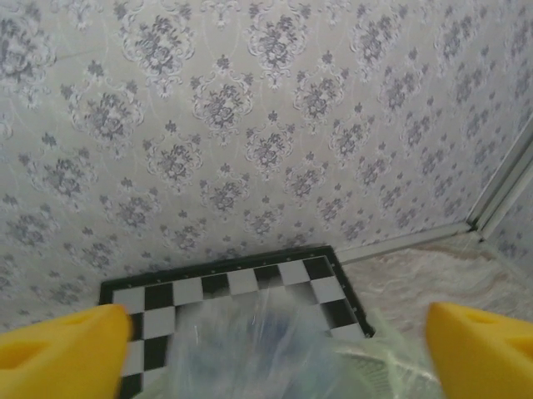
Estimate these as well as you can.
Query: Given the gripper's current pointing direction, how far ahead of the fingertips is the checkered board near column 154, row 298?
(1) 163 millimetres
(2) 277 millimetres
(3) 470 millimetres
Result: 2
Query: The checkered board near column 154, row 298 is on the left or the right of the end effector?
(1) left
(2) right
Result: 1
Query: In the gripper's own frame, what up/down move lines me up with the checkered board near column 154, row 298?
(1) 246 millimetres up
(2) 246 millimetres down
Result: 2
